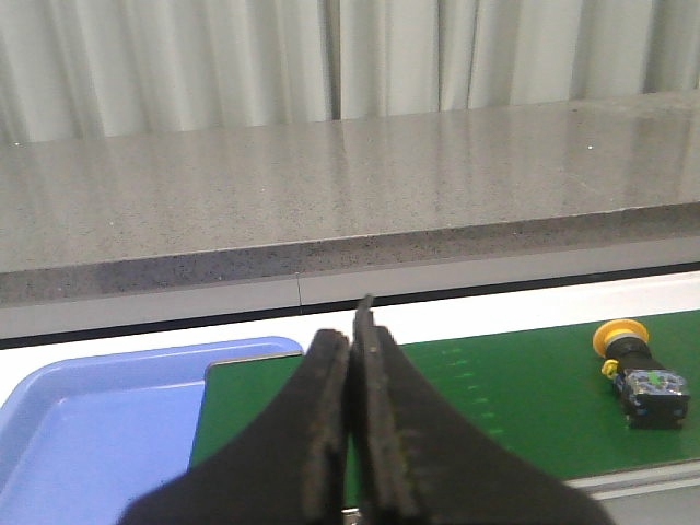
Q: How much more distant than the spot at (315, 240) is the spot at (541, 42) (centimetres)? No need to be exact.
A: Roughly 59 cm.
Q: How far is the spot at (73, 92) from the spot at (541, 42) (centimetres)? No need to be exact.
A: It's about 101 cm.
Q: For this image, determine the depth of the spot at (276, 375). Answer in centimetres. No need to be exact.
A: Approximately 42 cm.
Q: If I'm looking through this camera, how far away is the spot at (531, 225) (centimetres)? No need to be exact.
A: 62 cm, roughly.
